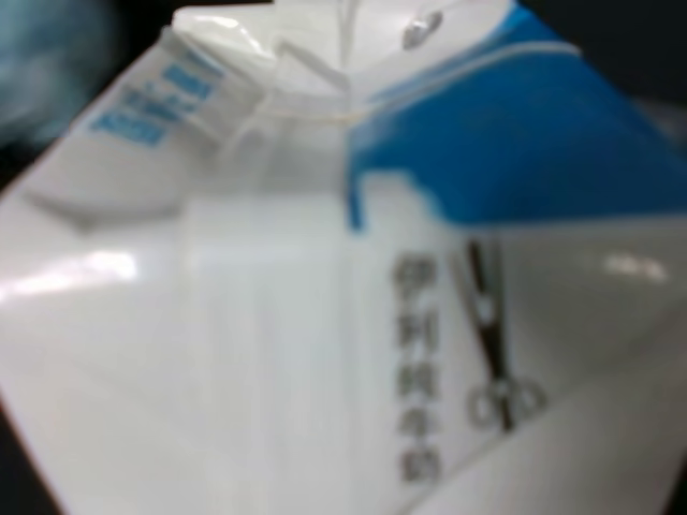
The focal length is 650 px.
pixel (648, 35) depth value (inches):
14.9
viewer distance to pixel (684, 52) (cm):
37.5
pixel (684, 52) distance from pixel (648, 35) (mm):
22
